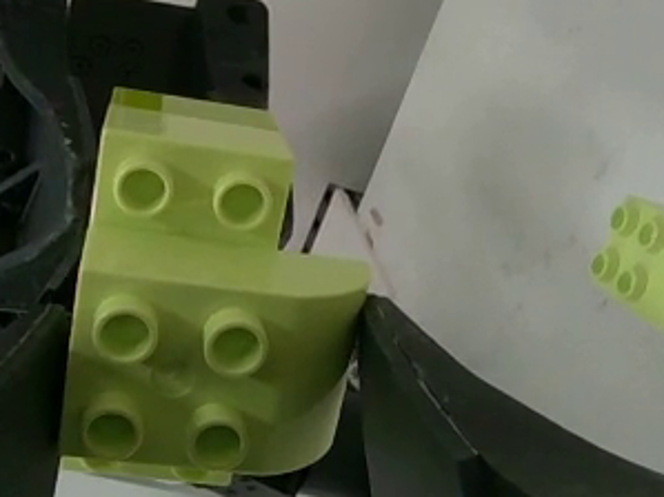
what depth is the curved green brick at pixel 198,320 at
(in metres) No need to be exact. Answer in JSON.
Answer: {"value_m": 0.13}
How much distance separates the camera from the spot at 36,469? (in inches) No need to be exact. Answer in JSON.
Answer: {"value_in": 5}
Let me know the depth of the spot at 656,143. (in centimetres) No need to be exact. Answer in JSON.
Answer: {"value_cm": 38}
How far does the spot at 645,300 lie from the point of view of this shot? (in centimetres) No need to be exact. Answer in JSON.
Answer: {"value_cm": 27}
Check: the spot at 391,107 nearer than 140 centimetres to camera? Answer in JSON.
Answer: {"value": true}
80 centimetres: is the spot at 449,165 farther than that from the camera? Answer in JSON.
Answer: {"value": false}
